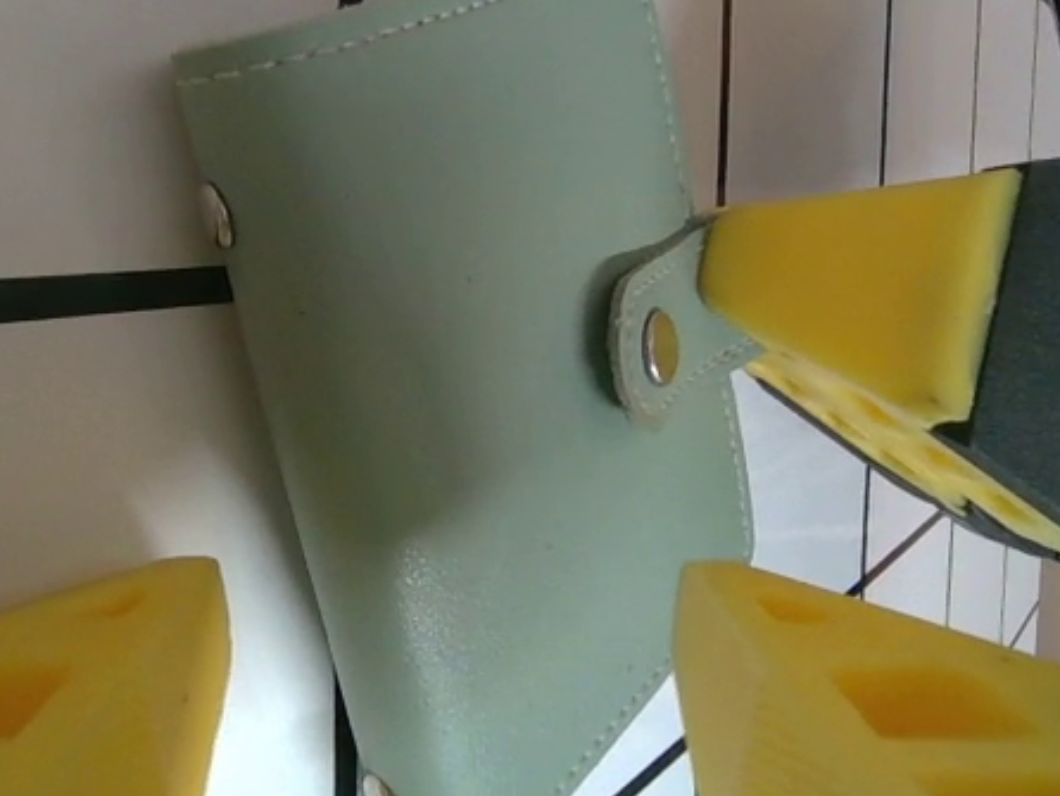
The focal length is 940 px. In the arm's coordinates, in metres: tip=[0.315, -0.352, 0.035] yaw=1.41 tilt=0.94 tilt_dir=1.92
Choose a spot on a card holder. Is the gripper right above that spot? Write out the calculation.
Card holder: pixel (464, 398)
Going straight down, the gripper lands at: (392, 581)
Gap right in the picture: about 0.010 m
Gap up in the picture: about 0.018 m
Picture right, in the arm's axes = (cos(yaw), sin(yaw)) = (cos(1.41), sin(1.41)) = (0.160, 0.987)
Picture up, in the arm's axes = (-sin(yaw), cos(yaw)) = (-0.987, 0.160)
Move = gap right * picture right + gap up * picture up = 0.010 * (0.160, 0.987) + 0.018 * (-0.987, 0.160) = (-0.016, 0.013) m
Target = tip + move = (0.315, -0.352) + (-0.016, 0.013) = (0.299, -0.339) m
Distance to move = sqrt((-0.016)^2 + 0.013^2) = 0.021 m
Lined up (within 0.02 m)? 0.021 >= 0.02, so no
